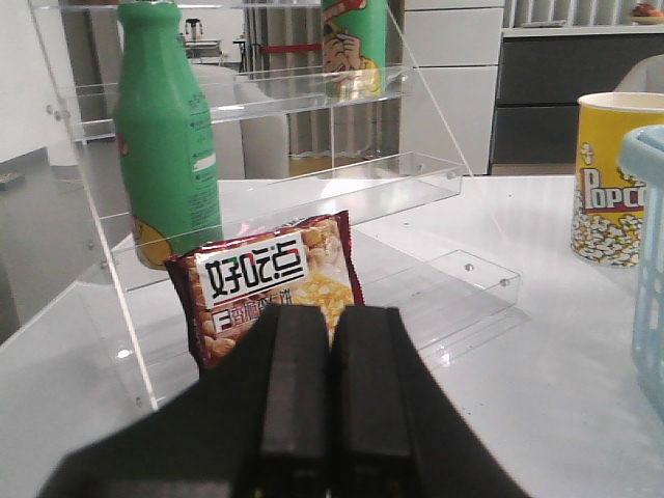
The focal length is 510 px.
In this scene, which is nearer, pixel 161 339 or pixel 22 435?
pixel 22 435

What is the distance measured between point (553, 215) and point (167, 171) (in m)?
0.570

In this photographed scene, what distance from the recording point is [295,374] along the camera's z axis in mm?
88

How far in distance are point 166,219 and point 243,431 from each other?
309 mm

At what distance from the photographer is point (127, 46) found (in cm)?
32.8

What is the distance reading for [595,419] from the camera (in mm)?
358

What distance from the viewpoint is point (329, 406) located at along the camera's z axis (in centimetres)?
8.2

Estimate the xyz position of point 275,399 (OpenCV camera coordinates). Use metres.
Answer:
(-0.009, 0.027, 0.081)

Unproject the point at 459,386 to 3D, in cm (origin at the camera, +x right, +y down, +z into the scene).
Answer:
(9.7, 12.4, 39.5)

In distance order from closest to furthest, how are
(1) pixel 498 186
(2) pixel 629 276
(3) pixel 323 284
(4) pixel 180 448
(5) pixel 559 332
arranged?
(4) pixel 180 448 → (3) pixel 323 284 → (5) pixel 559 332 → (2) pixel 629 276 → (1) pixel 498 186

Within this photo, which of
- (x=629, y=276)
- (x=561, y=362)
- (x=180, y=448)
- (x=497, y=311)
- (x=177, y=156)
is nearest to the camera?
(x=180, y=448)

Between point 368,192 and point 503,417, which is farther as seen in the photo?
point 368,192

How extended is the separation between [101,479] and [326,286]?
32.8cm

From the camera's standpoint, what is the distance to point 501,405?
1.226ft

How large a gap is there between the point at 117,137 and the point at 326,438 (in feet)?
1.069

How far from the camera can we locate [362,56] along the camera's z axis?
0.502 metres

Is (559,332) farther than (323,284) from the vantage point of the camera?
Yes

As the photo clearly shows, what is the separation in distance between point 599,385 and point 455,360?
106mm

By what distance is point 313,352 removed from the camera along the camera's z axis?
0.096 meters

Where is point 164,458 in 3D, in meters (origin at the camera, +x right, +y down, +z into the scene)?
(-0.021, 0.029, 0.063)

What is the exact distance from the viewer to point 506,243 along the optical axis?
0.644 metres

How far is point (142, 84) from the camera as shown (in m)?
0.331

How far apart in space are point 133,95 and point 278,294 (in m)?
0.164
